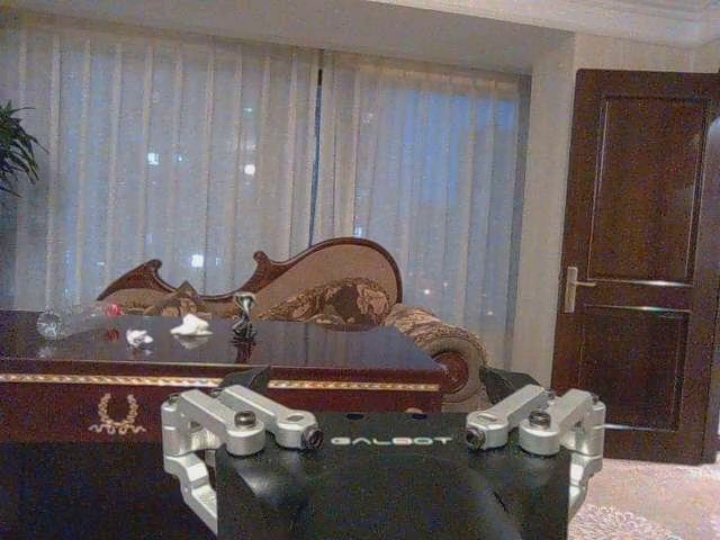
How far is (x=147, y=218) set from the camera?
294.7cm

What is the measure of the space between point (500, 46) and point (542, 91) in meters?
0.373

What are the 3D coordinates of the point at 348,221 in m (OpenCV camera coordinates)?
(-0.054, -0.367, 3.154)

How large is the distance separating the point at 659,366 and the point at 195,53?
3366 mm

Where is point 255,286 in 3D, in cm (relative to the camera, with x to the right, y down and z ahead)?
(-56.3, 7.9, 248.4)

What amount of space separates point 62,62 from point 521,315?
3.346 m

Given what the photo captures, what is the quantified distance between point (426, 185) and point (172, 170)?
177.6 centimetres

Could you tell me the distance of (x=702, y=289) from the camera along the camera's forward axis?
2.248m

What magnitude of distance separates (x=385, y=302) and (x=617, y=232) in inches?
49.32

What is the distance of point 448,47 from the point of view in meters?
2.700

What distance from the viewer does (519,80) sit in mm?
3289

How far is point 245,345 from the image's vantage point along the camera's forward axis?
93.1cm

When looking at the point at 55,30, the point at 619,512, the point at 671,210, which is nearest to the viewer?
the point at 619,512

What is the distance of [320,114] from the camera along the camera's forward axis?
3097mm

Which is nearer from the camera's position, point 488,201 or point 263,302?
point 263,302

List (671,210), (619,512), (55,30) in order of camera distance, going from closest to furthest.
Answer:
(619,512) → (671,210) → (55,30)

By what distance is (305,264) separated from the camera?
248.4cm

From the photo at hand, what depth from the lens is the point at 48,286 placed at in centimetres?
286.3

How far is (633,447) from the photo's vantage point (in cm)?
229.0

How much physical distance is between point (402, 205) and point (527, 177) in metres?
0.869

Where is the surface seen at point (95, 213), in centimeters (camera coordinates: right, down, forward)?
(-172.7, -39.2, 289.2)

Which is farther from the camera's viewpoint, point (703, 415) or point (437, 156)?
point (437, 156)

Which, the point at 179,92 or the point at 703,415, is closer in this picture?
the point at 703,415
